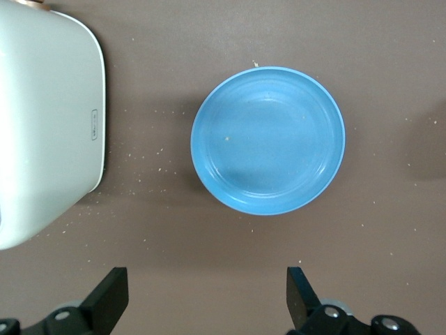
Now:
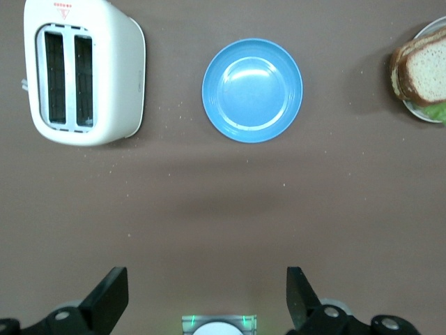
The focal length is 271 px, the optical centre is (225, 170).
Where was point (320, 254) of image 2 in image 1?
out of view
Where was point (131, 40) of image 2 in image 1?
[68, 72]
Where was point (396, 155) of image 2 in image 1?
out of view
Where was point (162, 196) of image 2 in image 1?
[135, 265]
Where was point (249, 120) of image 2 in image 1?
[259, 180]
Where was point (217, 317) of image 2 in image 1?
out of view
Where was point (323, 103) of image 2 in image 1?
[369, 162]
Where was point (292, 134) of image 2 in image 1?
[319, 200]
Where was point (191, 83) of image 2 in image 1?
[176, 123]
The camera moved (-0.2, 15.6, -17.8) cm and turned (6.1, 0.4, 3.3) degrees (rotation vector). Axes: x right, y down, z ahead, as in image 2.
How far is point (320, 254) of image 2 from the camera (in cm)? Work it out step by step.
In image 1: out of view, so can't triangulate
Depth ≈ 64.9 cm
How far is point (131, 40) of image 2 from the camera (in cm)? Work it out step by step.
In image 1: (68, 72)
Lens distortion: small
Corrected for the turn = (68, 72) rotated by (-6.1, -0.4, -3.3) degrees = (66, 112)
Shift in y = 112 − 40 = 72 px
Pixels from centre = 112 − 170 = -58 px
Depth = (focal length × move down − pixels from centre × move ahead) ÷ shift = (271 × 15.6 − (-58) × (-17.8)) ÷ 72 = (4227.6 − 1032.4) ÷ 72 = 3195.2 ÷ 72 = 44.4 cm
